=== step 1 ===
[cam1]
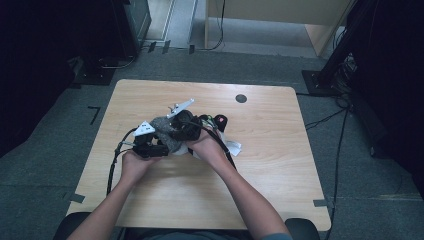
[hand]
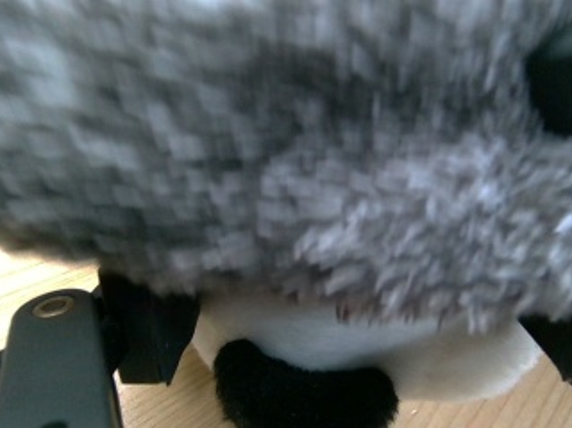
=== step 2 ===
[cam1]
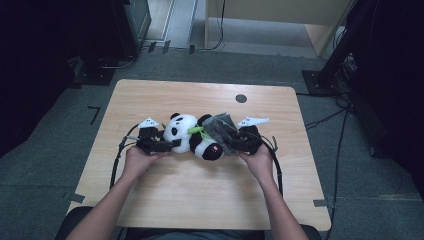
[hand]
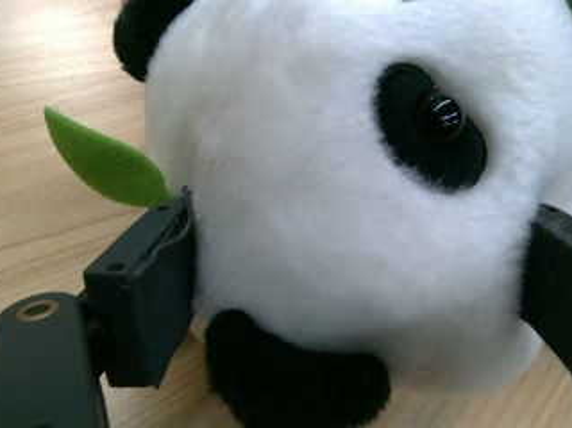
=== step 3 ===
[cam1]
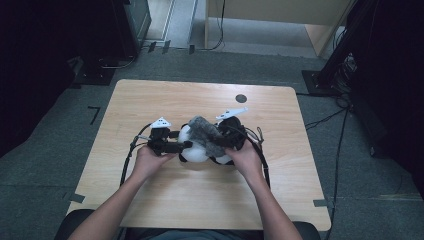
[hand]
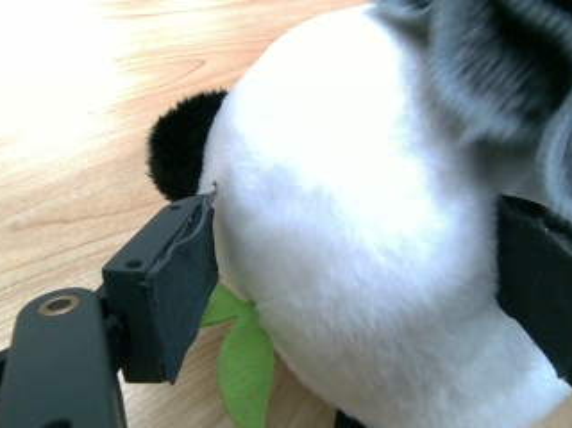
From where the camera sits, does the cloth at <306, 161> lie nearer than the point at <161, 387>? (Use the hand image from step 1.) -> yes
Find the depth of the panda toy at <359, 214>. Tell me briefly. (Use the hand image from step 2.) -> Around 0.072 meters.
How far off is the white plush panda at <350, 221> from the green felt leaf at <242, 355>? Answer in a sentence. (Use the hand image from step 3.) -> They're about 0.068 meters apart.
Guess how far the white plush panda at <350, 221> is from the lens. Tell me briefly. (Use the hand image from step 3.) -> Around 0.107 meters.
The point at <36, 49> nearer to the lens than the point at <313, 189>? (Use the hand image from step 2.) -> no
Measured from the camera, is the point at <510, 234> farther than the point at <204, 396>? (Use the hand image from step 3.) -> no
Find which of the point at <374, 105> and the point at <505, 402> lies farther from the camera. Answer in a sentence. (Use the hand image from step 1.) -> It's the point at <505, 402>.
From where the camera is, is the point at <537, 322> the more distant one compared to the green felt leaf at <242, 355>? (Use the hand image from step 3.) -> no
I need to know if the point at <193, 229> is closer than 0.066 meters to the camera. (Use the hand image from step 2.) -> no
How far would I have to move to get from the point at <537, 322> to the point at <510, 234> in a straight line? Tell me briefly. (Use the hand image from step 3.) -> About 0.019 meters apart.
